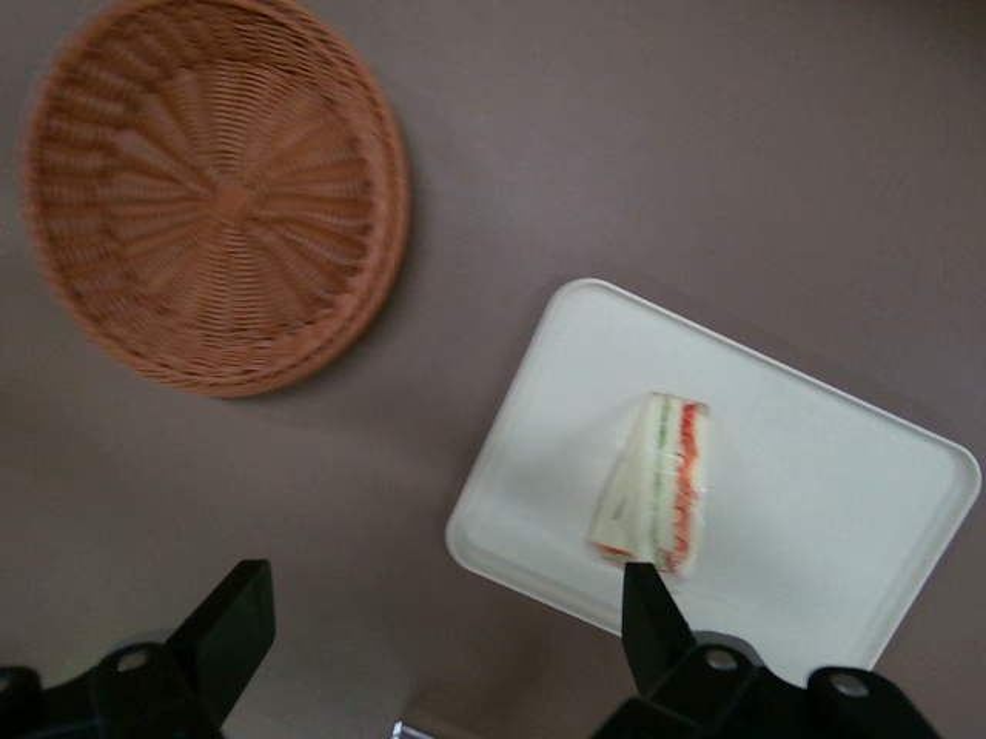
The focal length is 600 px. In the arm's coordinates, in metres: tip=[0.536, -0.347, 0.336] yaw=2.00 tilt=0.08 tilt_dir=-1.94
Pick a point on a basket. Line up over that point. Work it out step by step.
Basket: at (217, 191)
Going straight down, the gripper lands at: (502, 395)
Gap right in the image ~ -0.226 m
Gap up in the image ~ 0.168 m
Image right, in the arm's axes = (cos(yaw), sin(yaw)) = (cos(2.00), sin(2.00)) = (-0.416, 0.909)
Image up, in the arm's axes = (-sin(yaw), cos(yaw)) = (-0.909, -0.416)
Move = gap right * image right + gap up * image up = -0.226 * (-0.416, 0.909) + 0.168 * (-0.909, -0.416) = (-0.059, -0.275) m
New position = tip + move = (0.536, -0.347) + (-0.059, -0.275) = (0.477, -0.622) m
Length of the move = sqrt((-0.059)**2 + (-0.275)**2) = 0.281 m
Lined up before the move (within 0.02 m)? 0.281 >= 0.02, so no
